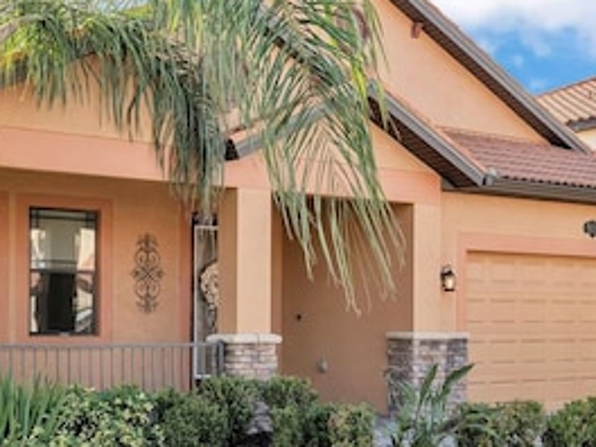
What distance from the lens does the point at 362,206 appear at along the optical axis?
548cm

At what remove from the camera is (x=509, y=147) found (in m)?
15.5

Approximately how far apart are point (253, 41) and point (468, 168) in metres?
7.85

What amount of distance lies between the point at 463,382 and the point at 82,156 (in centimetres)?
629

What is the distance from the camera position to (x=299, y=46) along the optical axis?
534cm

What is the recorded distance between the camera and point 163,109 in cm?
896

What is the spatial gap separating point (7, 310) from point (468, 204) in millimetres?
6667

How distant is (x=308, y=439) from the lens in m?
8.78

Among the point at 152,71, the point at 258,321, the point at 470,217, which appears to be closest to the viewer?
the point at 152,71

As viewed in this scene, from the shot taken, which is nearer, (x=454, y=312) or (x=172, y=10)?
(x=172, y=10)

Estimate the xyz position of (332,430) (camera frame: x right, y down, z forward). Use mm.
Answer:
(322, 1919, 8517)

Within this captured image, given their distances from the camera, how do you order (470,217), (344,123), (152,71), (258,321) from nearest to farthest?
(344,123), (152,71), (258,321), (470,217)

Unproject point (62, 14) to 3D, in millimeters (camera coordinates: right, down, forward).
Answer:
(-2142, -1888, 8394)

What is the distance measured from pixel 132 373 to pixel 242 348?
2110mm

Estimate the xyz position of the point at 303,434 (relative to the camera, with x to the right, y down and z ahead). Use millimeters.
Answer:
(51, 2016, 8744)

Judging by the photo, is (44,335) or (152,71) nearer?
(152,71)

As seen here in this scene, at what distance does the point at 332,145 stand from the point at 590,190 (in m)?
9.46

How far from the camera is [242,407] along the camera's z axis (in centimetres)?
935

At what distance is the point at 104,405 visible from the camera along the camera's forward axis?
7.81m

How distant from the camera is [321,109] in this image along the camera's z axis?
17.7 ft

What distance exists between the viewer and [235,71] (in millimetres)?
5322

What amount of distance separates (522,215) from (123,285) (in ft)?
19.7

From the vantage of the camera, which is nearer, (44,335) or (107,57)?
(107,57)
